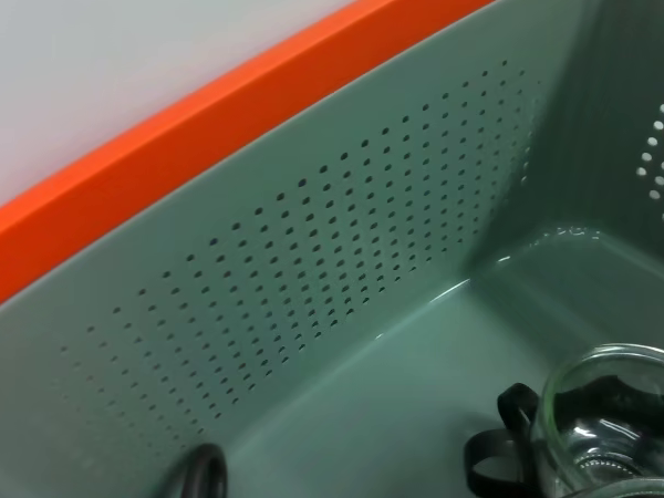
Q: Pixel 179,393 vs pixel 367,455: is the first one nearer the camera?
Options: Yes | No
A: Yes
Q: Determine whether pixel 374,469 is located at a distance greater than 14 cm from the camera.
Options: Yes | No
A: Yes
Q: Find out if pixel 423,421 is farther than 61 cm from the camera
Options: Yes | No
A: No
Q: Work out how far pixel 206,86 is from the camera's viewpoint.
Options: 20.3 cm | 30.5 cm | 13.5 cm
A: 20.3 cm
Q: How far does the camera sit from pixel 277,79?
Options: 10.6 cm | 21.0 cm
A: 21.0 cm
Q: Depth reading at pixel 215,220?
Options: 14.3 cm | 37.2 cm | 23.1 cm
A: 23.1 cm
